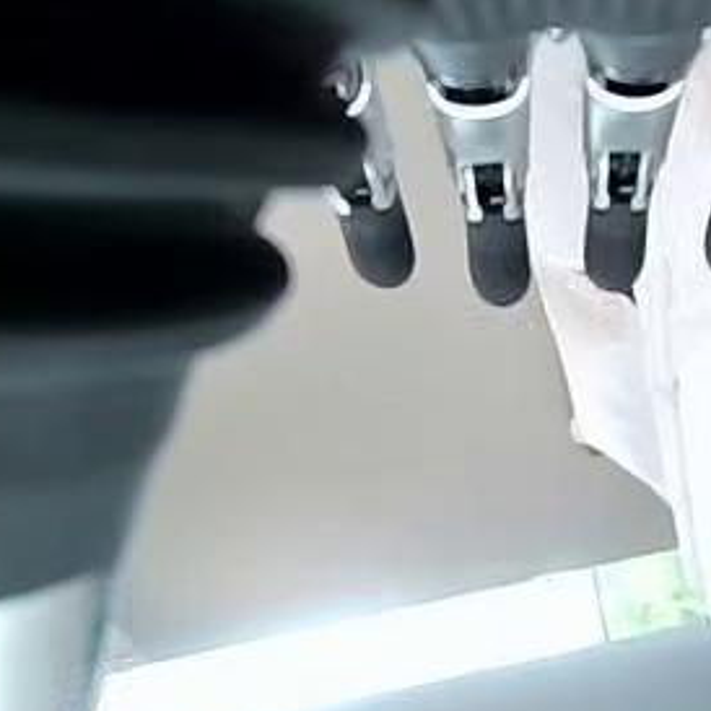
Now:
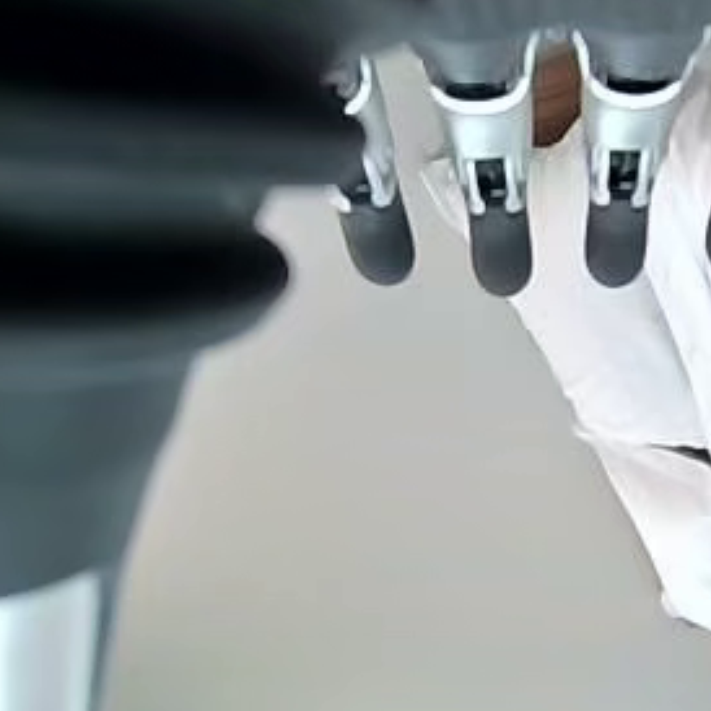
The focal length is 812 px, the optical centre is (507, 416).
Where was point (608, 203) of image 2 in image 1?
on the gripper
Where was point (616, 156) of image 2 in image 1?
on the gripper
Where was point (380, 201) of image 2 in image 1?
on the gripper
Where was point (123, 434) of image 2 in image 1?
on the gripper
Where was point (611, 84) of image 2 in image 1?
on the gripper
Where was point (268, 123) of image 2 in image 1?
on the gripper
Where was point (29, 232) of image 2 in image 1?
on the gripper
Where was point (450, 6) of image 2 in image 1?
on the gripper
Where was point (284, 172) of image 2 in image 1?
on the gripper
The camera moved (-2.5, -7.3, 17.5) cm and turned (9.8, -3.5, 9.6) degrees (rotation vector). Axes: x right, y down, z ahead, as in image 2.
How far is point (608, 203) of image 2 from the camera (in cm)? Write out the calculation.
Match in image 1: it moves with the camera, so can't triangulate
Depth ≈ 17.8 cm
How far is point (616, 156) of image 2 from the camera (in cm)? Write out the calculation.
Match in image 1: it moves with the camera, so can't triangulate
Depth ≈ 16.4 cm
